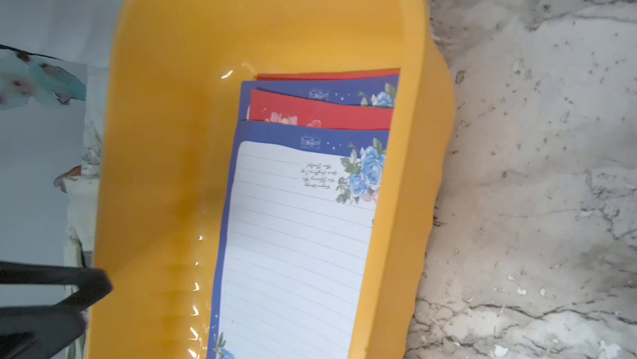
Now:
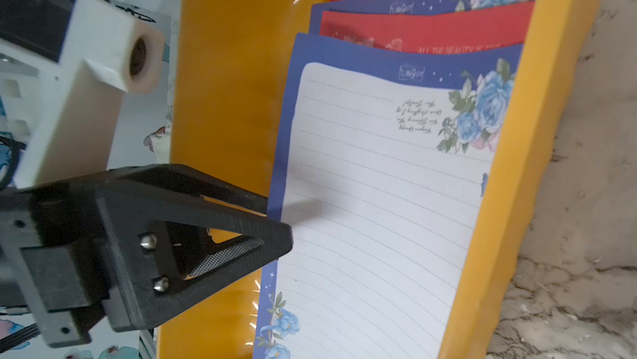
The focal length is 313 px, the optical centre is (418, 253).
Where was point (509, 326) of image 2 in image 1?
[414, 354]
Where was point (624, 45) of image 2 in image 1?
[476, 146]
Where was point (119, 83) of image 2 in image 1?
moved
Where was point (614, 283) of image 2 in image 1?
[481, 317]
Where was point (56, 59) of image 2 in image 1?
moved
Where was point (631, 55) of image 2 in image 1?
[480, 154]
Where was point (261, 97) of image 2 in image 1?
[192, 158]
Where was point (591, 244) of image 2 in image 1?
[465, 289]
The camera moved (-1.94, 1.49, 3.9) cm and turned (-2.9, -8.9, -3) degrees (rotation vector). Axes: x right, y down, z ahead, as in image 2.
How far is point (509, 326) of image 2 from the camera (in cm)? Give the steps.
Same point in image 1: (414, 354)
Lens distortion: small, but non-square pixels can throw off triangulation
Estimated depth ≈ 15.0 cm
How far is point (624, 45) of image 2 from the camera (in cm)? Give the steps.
Same point in image 1: (476, 146)
Lens distortion: small, but non-square pixels can throw off triangulation
Estimated depth ≈ 12.0 cm
